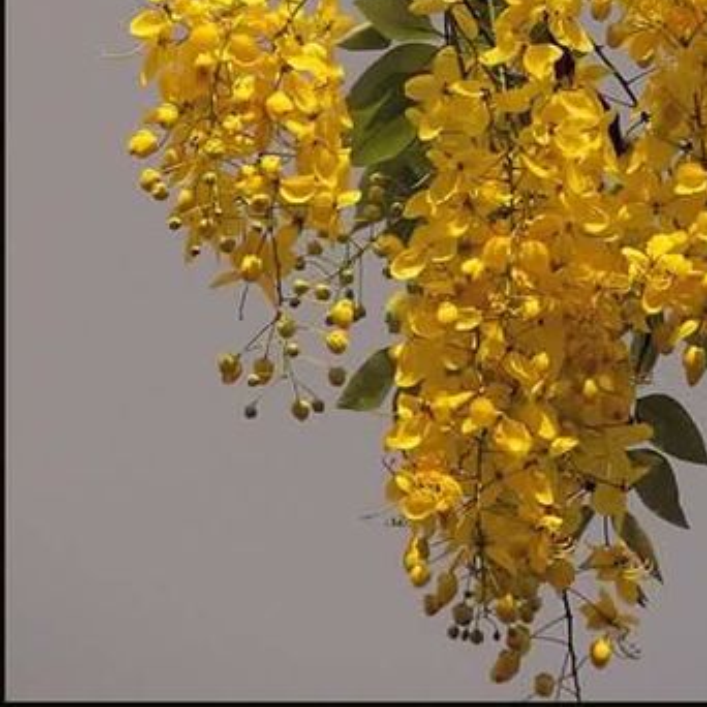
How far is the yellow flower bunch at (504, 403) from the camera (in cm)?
475.1
